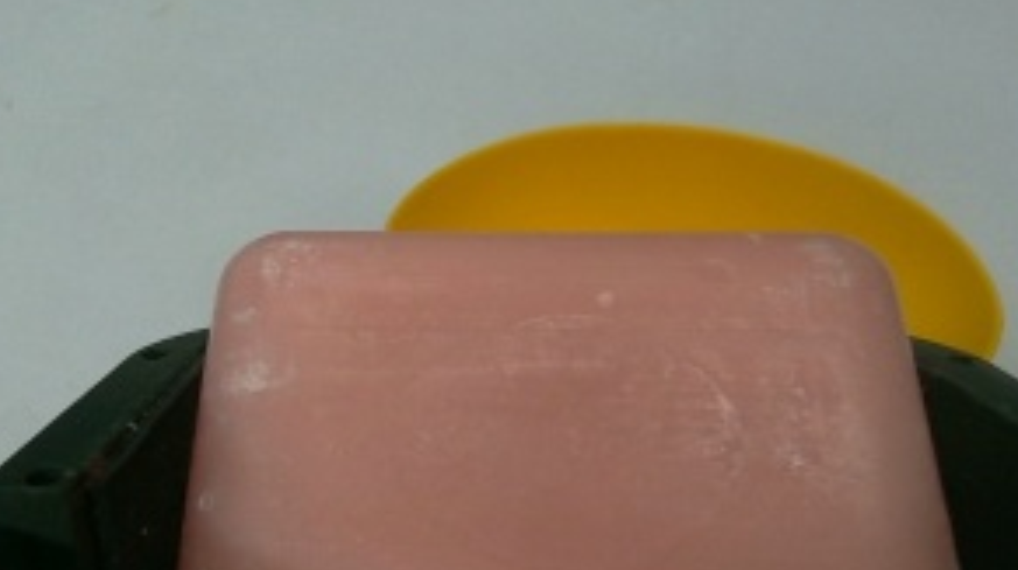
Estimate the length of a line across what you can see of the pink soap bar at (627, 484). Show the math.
Real size ≈ 7.2 cm
Edges: (190, 484), (935, 484)
Size in pixels = 935 − 190 = 745 px
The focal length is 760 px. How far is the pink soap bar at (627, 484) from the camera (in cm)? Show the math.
Distance = focal length × real size / size in pixels = 760 × 7.2 / 745 = 7.3 cm
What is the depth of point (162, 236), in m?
0.257
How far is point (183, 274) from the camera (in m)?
0.249
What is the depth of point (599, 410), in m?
0.074
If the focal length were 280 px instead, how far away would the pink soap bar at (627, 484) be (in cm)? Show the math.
Distance = focal length × real size / size in pixels = 280 × 7.2 / 745 = 2.7 cm
